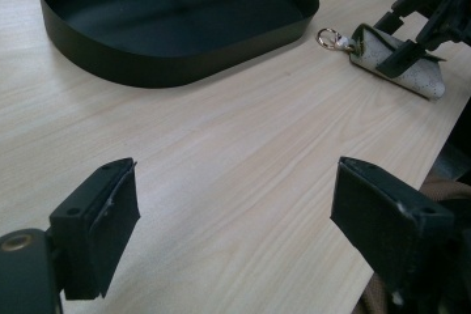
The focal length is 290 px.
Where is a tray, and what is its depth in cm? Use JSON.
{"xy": [153, 43], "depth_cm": 24.0}
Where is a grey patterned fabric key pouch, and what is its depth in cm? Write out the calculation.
Position in the image: (372, 45)
Edge pixels: (375, 74), (392, 37)
Span in pixels = √((392 − 375)² + (74 − 37)²) = 41 px
Physical span ≈ 4.6 cm
Depth = focal length × physical span / span in pixels = 290 × 4.6 / 41 = 32.5 cm
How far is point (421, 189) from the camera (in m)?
0.325
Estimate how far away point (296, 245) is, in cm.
17.4
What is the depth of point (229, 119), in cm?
21.7
